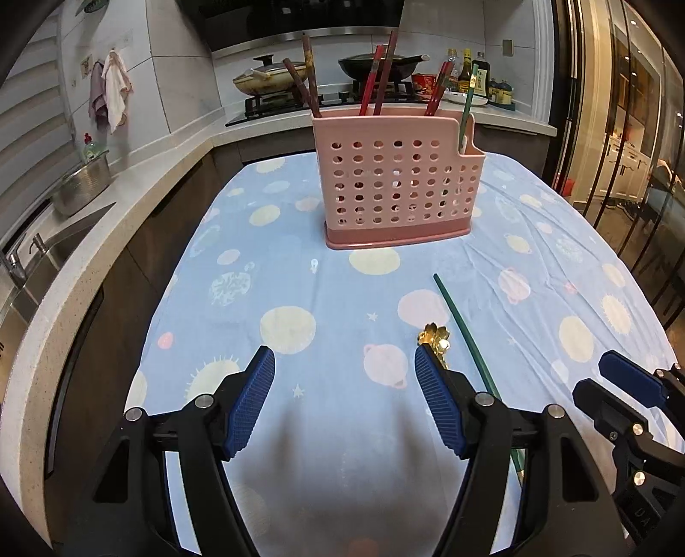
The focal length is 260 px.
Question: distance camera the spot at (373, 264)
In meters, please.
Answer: 0.278

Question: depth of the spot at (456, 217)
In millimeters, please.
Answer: 291

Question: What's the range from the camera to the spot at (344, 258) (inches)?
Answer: 11.3

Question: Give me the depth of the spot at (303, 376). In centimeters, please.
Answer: 19.4

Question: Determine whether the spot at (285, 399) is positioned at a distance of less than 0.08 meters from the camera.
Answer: No.

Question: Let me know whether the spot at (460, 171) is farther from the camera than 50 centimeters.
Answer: No.

